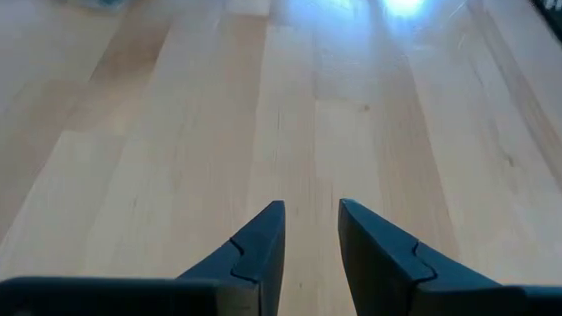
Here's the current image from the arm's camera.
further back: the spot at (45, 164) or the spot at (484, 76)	spot at (484, 76)
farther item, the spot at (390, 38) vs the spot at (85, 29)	spot at (390, 38)
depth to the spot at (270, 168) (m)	0.238
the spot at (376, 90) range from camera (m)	0.299
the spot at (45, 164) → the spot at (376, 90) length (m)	0.271
